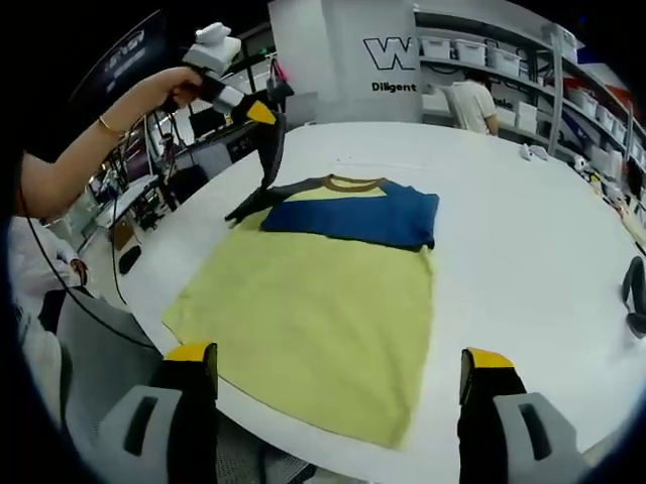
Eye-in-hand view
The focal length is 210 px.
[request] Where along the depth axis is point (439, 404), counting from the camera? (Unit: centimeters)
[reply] I'd say 14.0 cm.
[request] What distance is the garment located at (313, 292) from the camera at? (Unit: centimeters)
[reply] The depth is 25.7 cm.
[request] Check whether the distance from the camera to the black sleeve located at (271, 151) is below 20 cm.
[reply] no
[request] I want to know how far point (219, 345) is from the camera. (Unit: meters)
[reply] Maybe 0.216 m.
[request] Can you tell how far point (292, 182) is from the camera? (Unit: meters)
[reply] About 0.501 m.
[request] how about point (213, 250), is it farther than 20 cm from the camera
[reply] yes
